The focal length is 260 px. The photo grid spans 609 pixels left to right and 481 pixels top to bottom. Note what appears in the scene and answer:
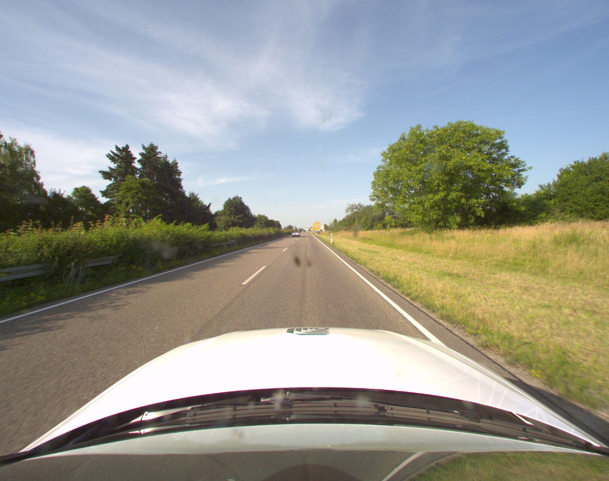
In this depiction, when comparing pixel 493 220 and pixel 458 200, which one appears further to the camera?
pixel 493 220

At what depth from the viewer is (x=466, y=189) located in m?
22.6

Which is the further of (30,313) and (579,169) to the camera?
(579,169)

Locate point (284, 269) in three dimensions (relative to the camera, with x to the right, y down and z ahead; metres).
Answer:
(-0.79, 1.14, 10.42)

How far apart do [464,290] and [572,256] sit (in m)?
6.37

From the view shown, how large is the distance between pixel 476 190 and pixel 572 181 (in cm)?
1202

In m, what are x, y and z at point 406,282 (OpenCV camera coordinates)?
(2.89, 1.17, 7.46)

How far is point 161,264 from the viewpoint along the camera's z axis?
10.7 meters

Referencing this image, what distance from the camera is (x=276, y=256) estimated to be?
15.6 metres

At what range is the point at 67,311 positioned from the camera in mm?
5295

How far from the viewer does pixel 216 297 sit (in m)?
6.10

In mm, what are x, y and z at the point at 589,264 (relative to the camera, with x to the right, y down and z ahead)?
(7765, 631, 7135)

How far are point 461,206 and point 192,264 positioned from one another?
22847mm

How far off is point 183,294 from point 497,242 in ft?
48.0

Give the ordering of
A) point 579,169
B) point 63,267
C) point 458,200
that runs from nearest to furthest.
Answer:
1. point 63,267
2. point 458,200
3. point 579,169

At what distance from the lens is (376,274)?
9181 mm

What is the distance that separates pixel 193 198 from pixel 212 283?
2531 inches

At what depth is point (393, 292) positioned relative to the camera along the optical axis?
6403mm

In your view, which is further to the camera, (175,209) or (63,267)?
(175,209)

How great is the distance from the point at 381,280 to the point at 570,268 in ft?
17.4

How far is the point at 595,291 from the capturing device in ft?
19.0

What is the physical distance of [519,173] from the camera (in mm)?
22589

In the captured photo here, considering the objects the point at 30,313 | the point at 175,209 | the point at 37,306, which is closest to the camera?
the point at 30,313
